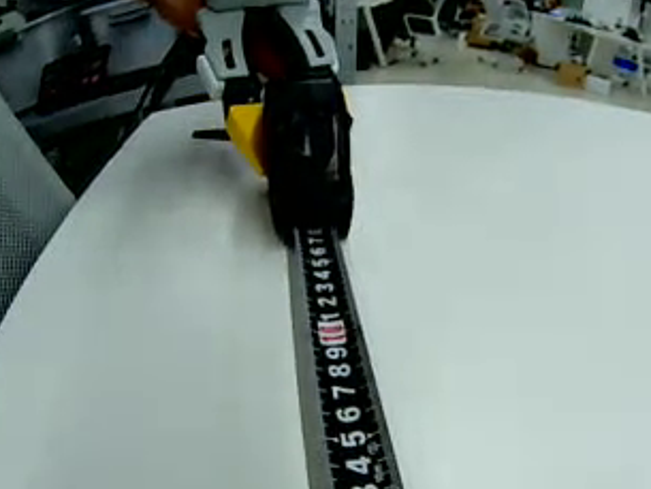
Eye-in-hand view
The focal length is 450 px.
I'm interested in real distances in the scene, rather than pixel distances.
From pixel (581, 218), how far is pixel (304, 92)?
approximately 20.2 centimetres
Check whether pixel (585, 45) lies at a greater depth than pixel (223, 308). Return a boolean.
true
What's the distance from my viewpoint to pixel (304, 92)?
approximately 26.1 centimetres
What's the depth to pixel (186, 242)?
approximately 27.9 centimetres
Does pixel (581, 218) lie farther from the camera than pixel (517, 417)? Return a boolean.
true
In this photo, does pixel (351, 289) lie less than 9 centimetres from the point the shot was taken from? Return a boolean.
false
